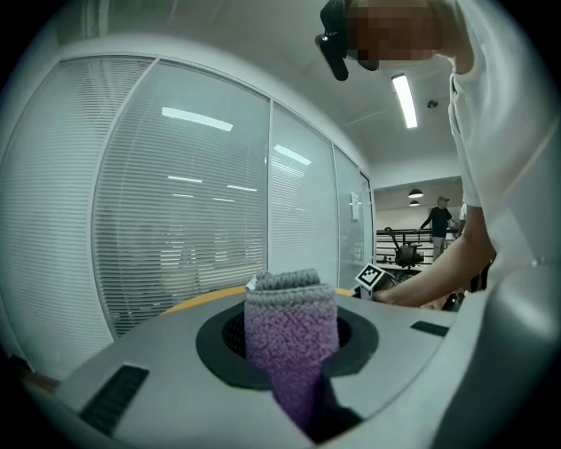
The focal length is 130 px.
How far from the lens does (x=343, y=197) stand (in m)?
1.83

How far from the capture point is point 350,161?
6.991 ft

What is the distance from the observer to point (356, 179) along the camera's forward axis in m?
2.25

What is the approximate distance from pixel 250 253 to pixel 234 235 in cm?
17.2

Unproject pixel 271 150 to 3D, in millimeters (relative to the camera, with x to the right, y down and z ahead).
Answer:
(-78, -617, 1026)

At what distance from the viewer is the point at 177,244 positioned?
0.62 m

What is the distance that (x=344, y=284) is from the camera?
1788 mm

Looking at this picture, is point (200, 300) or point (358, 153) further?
point (358, 153)

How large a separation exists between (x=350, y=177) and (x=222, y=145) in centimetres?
203.0

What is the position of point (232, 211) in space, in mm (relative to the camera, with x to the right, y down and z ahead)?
(-311, -82, 832)

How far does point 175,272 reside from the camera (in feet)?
1.97

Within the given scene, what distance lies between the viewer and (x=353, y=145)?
2.35 m

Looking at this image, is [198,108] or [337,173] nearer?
[198,108]

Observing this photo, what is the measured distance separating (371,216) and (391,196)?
5.052ft

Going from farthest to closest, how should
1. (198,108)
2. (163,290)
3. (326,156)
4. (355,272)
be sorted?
(355,272) > (326,156) > (198,108) > (163,290)

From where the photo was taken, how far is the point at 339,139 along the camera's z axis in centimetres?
191.8

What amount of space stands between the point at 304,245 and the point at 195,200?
3.112 feet

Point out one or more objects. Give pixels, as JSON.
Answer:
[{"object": "cloth", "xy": [291, 330]}]
